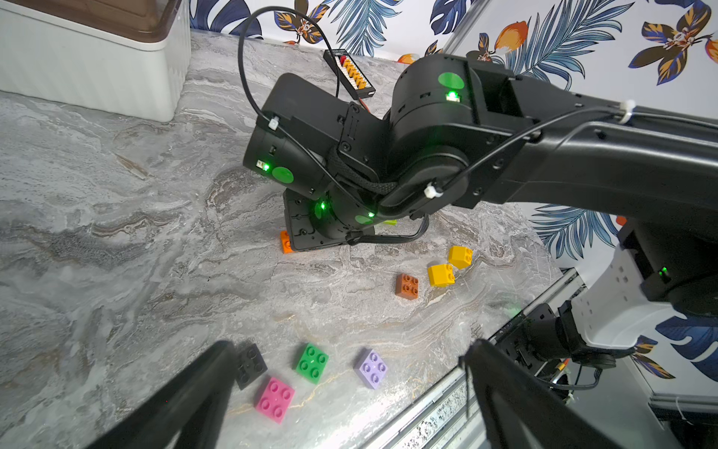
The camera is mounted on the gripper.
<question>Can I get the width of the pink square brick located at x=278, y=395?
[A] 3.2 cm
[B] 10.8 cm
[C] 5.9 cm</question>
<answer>A</answer>
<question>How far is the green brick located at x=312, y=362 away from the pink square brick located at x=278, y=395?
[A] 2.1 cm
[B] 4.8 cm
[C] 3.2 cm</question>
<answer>B</answer>
